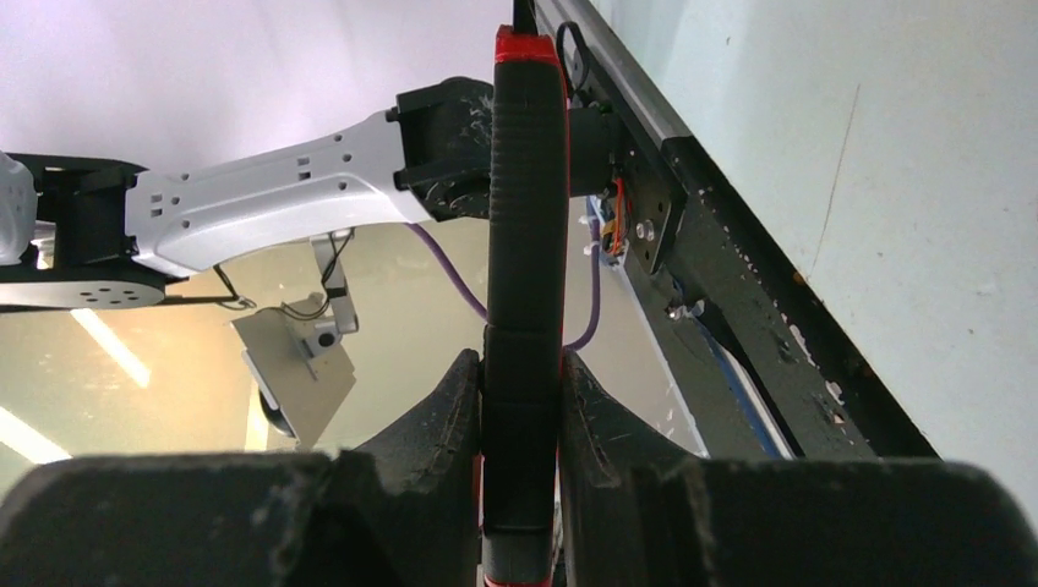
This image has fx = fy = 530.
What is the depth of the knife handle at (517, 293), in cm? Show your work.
Physical size ≈ 1.6 cm
Opposite edges: (489, 292), (563, 295)
Size in the image = √((563 − 489)² + (295 − 292)²) = 74 px
Depth = focal length × physical size / size in the image = 530 × 1.6 / 74 = 11.5 cm
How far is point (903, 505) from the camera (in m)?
0.032
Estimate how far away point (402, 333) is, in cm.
115.8
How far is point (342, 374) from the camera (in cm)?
95.2
